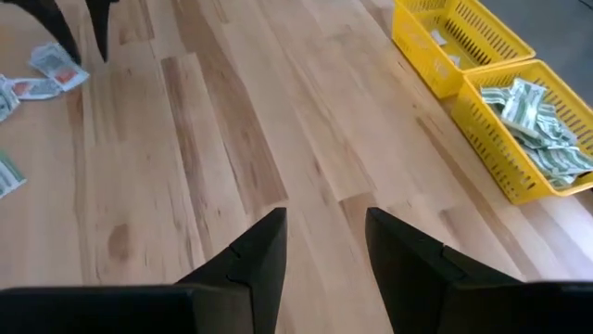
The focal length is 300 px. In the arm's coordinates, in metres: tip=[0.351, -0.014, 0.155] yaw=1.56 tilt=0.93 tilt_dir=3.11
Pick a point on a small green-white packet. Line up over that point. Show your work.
Small green-white packet: pixel (13, 179)
Going straight down, the gripper lands at: (310, 298)
Offset right in the image ~ -0.277 m
Offset up in the image ~ 0.095 m
Image right, in the arm's axes = (cos(yaw), sin(yaw)) = (cos(1.56), sin(1.56)) = (0.011, 1.000)
Image up, in the arm's axes = (-sin(yaw), cos(yaw)) = (-1.000, 0.011)
Move = offset right * image right + offset up * image up = -0.277 * (0.011, 1.000) + 0.095 * (-1.000, 0.011) = (-0.098, -0.276) m
Goal = tip + move = (0.351, -0.014) + (-0.098, -0.276) = (0.253, -0.290) m
Length of the move = sqrt((-0.098)**2 + (-0.276)**2) = 0.293 m
Lined up before the move (within 0.02 m)? 0.293 >= 0.02, so no
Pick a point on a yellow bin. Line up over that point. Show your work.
Yellow bin: pixel (486, 45)
Going straight down, the gripper lands at: (310, 298)
Offset right in the image ~ 0.234 m
Offset up in the image ~ 0.308 m
Image right, in the arm's axes = (cos(yaw), sin(yaw)) = (cos(1.56), sin(1.56)) = (0.011, 1.000)
Image up, in the arm's axes = (-sin(yaw), cos(yaw)) = (-1.000, 0.011)
Move = offset right * image right + offset up * image up = 0.234 * (0.011, 1.000) + 0.308 * (-1.000, 0.011) = (-0.305, 0.237) m
Goal = tip + move = (0.351, -0.014) + (-0.305, 0.237) = (0.046, 0.223) m
Length of the move = sqrt((-0.305)**2 + 0.237**2) = 0.386 m
Lined up before the move (within 0.02 m)? 0.386 >= 0.02, so no
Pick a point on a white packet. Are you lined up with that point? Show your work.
White packet: pixel (50, 60)
Going straight down, the gripper lands at: (310, 298)
Offset right in the image ~ -0.310 m
Offset up in the image ~ 0.252 m
Image right, in the arm's axes = (cos(yaw), sin(yaw)) = (cos(1.56), sin(1.56)) = (0.011, 1.000)
Image up, in the arm's axes = (-sin(yaw), cos(yaw)) = (-1.000, 0.011)
Move = offset right * image right + offset up * image up = -0.310 * (0.011, 1.000) + 0.252 * (-1.000, 0.011) = (-0.255, -0.307) m
Goal = tip + move = (0.351, -0.014) + (-0.255, -0.307) = (0.096, -0.321) m
Length of the move = sqrt((-0.255)**2 + (-0.307)**2) = 0.399 m
Lined up (within 0.02 m)? 0.399 >= 0.02, so no
